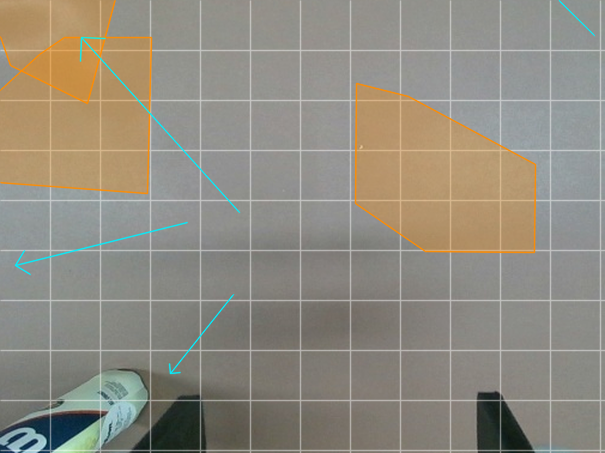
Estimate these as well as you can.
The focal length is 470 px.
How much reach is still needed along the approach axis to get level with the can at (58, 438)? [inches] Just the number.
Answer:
10.1
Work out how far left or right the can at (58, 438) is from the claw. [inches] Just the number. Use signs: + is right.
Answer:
-11.2
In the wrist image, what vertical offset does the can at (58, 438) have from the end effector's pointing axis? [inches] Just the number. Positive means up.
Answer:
-6.5
